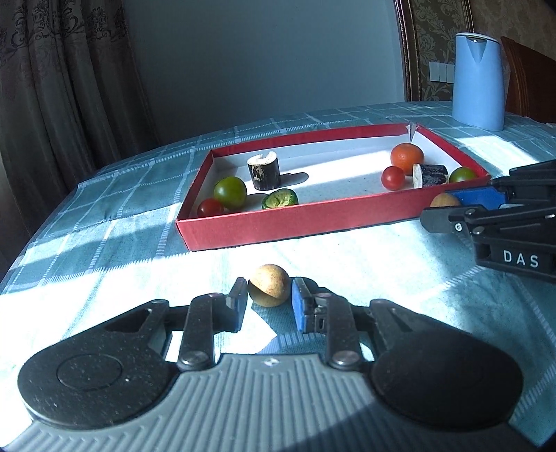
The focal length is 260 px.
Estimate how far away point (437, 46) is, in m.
0.744
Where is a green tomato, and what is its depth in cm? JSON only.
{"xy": [230, 190], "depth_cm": 25.9}
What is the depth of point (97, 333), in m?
0.061
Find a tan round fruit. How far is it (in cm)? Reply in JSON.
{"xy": [269, 286], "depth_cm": 14.7}
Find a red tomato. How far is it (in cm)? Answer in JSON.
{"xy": [392, 178], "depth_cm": 25.0}
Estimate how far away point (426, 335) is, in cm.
6.2
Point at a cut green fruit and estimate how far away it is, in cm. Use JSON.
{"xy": [284, 196], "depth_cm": 22.4}
